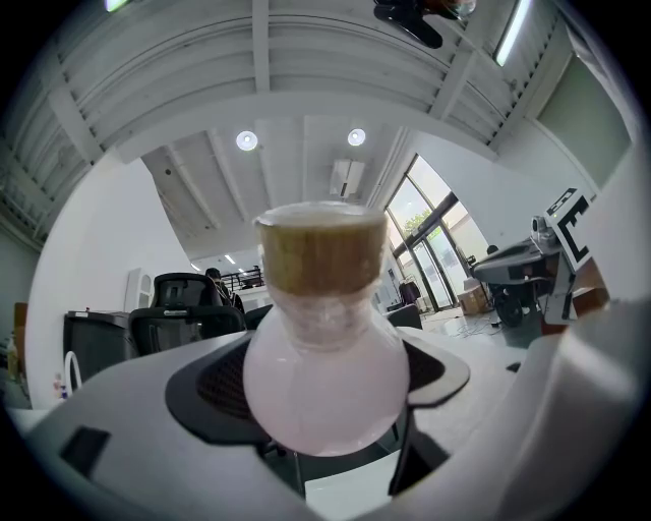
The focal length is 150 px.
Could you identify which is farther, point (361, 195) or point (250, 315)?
point (361, 195)

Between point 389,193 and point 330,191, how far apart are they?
2.16 m

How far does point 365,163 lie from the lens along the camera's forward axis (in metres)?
5.00

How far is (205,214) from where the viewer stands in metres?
4.89

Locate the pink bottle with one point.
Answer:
(327,387)

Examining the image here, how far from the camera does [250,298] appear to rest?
4977 mm

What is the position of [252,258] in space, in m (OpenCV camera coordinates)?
(-3.244, 0.145, 6.527)

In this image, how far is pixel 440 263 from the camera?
3947 mm

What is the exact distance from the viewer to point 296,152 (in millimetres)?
4295

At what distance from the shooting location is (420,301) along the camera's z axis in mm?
4822

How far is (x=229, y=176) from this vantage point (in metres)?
4.28

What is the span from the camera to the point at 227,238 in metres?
5.73

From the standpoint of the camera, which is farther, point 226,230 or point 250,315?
point 226,230

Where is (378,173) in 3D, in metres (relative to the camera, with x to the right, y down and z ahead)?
(1.830, -2.786, 4.655)

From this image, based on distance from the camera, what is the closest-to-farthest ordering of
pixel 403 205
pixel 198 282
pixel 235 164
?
pixel 198 282 < pixel 235 164 < pixel 403 205

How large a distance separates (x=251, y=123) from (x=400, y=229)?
5.92m

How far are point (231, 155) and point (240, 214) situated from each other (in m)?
2.57

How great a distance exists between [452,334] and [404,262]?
3903mm
